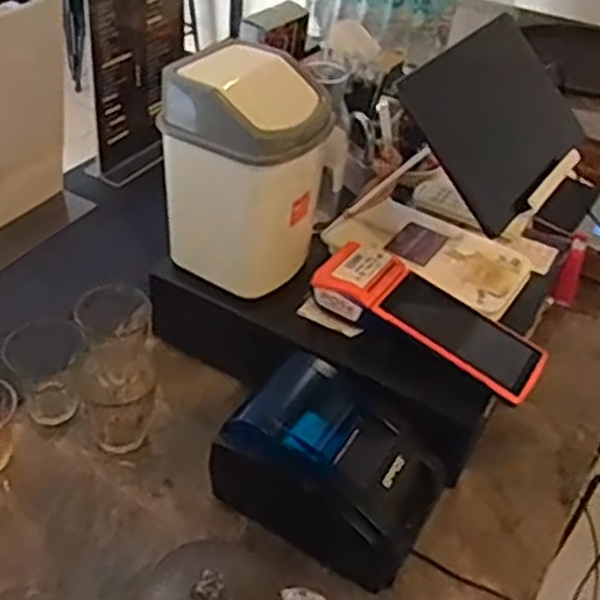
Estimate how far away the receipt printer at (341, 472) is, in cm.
68.4
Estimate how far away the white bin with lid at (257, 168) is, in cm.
76.6
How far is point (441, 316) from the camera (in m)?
0.712
